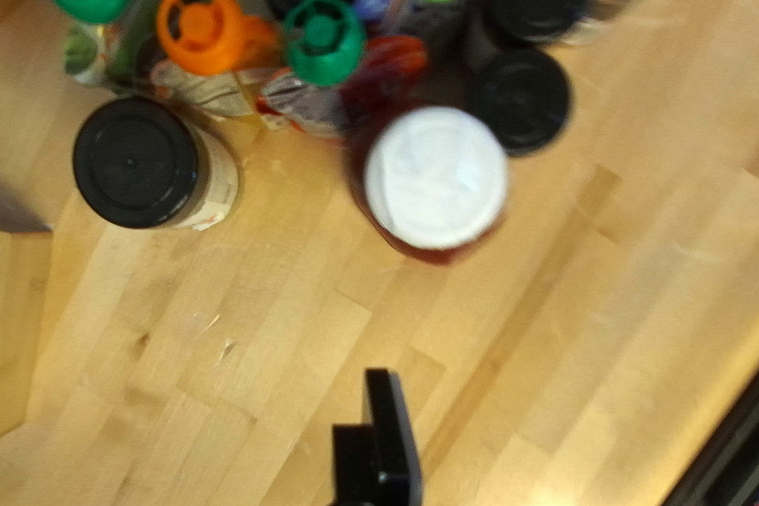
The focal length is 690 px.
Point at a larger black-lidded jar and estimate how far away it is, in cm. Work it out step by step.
Pixel: (157, 169)
Edges: (121, 225), (185, 121)
Span in the image = sqrt((185 - 121)^2 + (225 - 121)^2) = 122 px
True span ≈ 5.2 cm
Distance from the camera = focal length * true span / span in the image = 690 * 5.2 / 122 = 29.4 cm
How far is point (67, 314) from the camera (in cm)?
43.4
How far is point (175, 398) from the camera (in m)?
0.438
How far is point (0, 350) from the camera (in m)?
0.392
